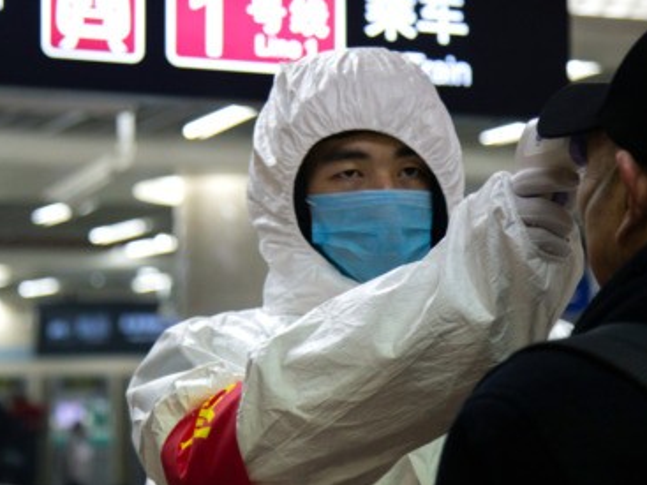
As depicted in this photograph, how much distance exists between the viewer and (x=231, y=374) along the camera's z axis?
234cm

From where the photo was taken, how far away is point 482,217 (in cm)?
184

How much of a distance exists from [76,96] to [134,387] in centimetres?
287

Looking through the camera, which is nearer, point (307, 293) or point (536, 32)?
point (307, 293)

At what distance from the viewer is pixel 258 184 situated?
2.76 m

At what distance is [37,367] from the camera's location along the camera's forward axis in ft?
107

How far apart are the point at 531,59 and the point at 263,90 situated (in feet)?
3.26

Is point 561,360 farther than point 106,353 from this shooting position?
No

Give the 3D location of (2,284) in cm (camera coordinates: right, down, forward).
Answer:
(-625, 83, 3272)

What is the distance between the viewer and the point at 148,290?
3396 cm

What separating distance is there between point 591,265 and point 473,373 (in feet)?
0.90

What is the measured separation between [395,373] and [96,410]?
85.9 ft

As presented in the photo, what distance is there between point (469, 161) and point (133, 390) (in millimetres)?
13339

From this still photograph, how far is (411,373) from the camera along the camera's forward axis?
1.88 metres

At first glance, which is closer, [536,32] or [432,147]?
[432,147]

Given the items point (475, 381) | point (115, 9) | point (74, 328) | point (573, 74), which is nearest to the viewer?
point (475, 381)

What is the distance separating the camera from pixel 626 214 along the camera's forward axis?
156 centimetres

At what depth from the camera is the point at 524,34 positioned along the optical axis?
5.91m

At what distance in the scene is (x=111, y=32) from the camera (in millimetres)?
5287

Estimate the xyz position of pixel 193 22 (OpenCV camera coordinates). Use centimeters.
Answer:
(-42, -71, 544)

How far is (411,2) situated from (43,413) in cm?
2007

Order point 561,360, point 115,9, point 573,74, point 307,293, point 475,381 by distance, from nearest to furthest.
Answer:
point 561,360 → point 475,381 → point 307,293 → point 115,9 → point 573,74

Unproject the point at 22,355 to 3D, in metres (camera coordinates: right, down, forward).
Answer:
(-6.43, 2.41, 35.89)
